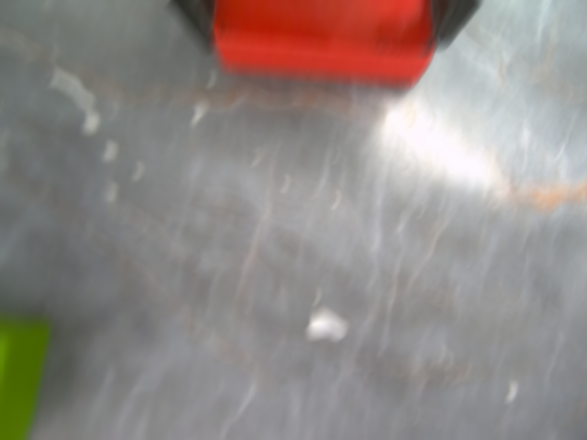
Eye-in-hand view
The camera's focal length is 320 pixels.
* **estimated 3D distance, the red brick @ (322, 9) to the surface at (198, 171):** 0.055m.
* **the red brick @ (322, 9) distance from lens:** 0.084m.
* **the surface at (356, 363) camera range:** 0.097m.
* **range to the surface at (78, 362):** 0.096m.
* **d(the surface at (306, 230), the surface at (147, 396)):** 0.063m.
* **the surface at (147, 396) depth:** 0.096m.
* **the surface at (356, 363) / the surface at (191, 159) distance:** 0.076m.
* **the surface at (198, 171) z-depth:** 0.098m.
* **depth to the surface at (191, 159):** 0.098m.
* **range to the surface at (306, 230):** 0.098m.
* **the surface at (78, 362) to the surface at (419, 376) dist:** 0.099m.
